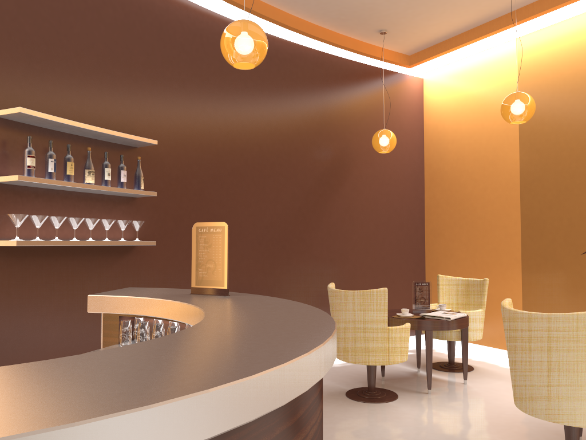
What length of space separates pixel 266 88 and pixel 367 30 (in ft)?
5.01

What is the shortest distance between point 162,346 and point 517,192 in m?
5.61

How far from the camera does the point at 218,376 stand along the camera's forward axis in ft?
3.69

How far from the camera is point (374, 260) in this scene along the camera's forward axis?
677cm

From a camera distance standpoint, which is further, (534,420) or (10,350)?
(534,420)

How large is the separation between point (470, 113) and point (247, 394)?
20.9 feet

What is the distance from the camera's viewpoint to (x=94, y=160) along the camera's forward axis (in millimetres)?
4134

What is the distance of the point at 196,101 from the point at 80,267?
6.64ft

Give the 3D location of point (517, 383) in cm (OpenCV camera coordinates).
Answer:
(141, 102, 318)

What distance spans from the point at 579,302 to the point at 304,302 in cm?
300

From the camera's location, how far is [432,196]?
7.22 metres

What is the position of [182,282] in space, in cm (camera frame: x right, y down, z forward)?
(-106, 60, 488)

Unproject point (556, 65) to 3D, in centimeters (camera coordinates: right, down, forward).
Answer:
(297, -174, 571)

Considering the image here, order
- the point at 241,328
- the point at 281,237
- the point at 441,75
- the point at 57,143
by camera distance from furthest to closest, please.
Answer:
the point at 441,75 > the point at 281,237 > the point at 57,143 > the point at 241,328

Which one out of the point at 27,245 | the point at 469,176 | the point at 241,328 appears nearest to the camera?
the point at 241,328

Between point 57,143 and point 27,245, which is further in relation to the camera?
point 57,143

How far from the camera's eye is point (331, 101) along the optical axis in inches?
253

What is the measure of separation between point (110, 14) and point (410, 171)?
446 cm

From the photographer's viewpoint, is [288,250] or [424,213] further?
[424,213]

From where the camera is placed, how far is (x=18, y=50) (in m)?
3.57

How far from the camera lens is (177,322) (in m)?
2.65

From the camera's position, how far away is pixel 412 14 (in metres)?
5.78

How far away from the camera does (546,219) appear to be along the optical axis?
227 inches
